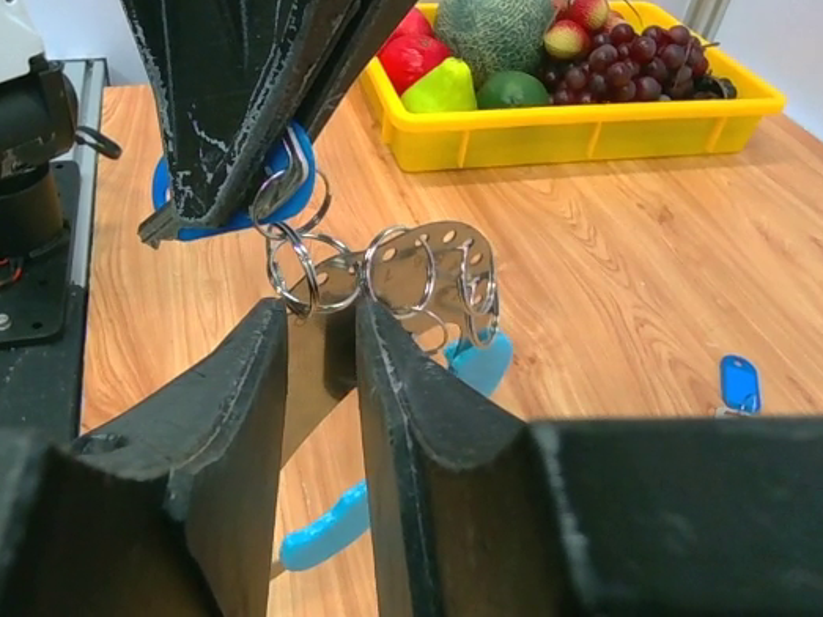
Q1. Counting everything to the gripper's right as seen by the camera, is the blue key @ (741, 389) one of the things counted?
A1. yes

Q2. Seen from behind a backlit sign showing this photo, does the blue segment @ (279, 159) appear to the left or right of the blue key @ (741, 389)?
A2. right

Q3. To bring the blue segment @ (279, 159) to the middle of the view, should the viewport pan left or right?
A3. left

